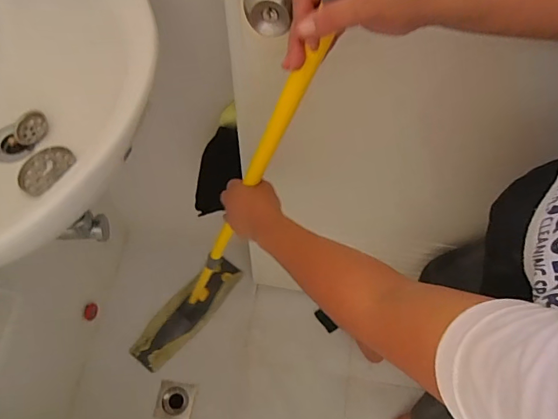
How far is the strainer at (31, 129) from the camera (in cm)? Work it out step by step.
Edges: (31, 111), (31, 147)
Actual size ≈ 4.7 cm
Apparent size = 147 − 111 = 36 px
Focal length ≈ 410 px
Distance from the camera = focal length × actual size / apparent size = 410 × 4.7 / 36 = 53.5 cm
